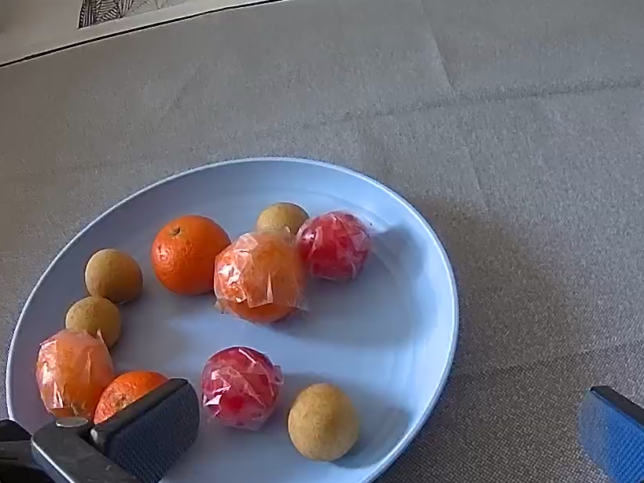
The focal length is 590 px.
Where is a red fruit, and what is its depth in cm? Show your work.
Pixel: (332, 241)
Endpoints: (297, 245), (369, 245)
Span in the image = 369 - 297 = 72 px
Real span ≈ 3.1 cm
Distance = focal length × real span / span in the image = 590 × 3.1 / 72 = 25.4 cm
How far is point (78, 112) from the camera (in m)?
0.405
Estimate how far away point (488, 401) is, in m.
0.219
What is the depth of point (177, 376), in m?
0.236
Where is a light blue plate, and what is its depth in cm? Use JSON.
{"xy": [380, 337], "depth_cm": 24.0}
